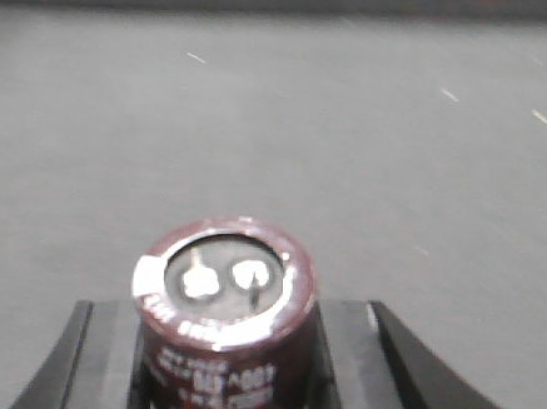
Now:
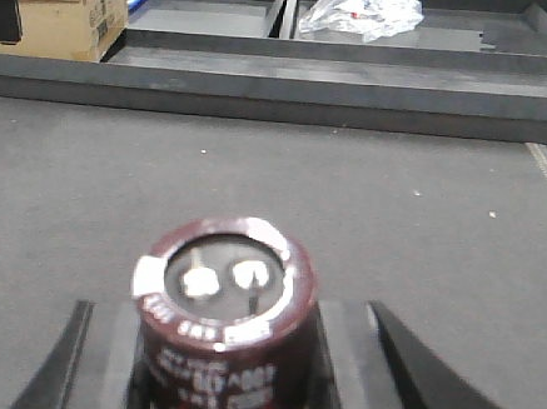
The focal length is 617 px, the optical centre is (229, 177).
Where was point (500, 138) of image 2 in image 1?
[540, 17]
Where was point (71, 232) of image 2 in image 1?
[51, 168]
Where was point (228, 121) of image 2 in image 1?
[224, 17]
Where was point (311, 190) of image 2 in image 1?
[324, 99]
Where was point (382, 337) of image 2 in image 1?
on the gripper
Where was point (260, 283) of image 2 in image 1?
moved
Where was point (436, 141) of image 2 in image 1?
[466, 27]
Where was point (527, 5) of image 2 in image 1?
out of view
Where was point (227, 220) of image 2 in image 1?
moved
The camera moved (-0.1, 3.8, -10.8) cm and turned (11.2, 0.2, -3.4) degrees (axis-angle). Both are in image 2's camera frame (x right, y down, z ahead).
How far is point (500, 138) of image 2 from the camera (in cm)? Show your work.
Match in image 1: (540, 17)
Lens distortion: small
Corrected for the turn = (540, 17) rotated by (-11.2, -0.2, 3.4) degrees = (534, 159)
Shift in x = 534 - 500 = 34 px
Pixels from centre = 534 - 229 = 305 px
Depth = (focal length · move right - pixels from centre · move ahead) / shift = (617 · (-0.1) - 305 · (-10.8)) / 34 = (-61.7 - (-3294)) / 34 = 3232.3 / 34 = 95.1 cm
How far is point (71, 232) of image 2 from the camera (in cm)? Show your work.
Match in image 1: (51, 168)
Lens distortion: small
Corrected for the turn = (51, 168) rotated by (-11.2, -0.2, 3.4) degrees = (43, 279)
Shift in y = 279 - 232 = 47 px
Pixels from centre = 279 - 177 = 102 px
Depth = (focal length · move down - pixels from centre · move ahead) / shift = (617 · 3.8 - 102 · (-10.8)) / 47 = (2344.6 - (-1101.6)) / 47 = 3446.2 / 47 = 73.3 cm
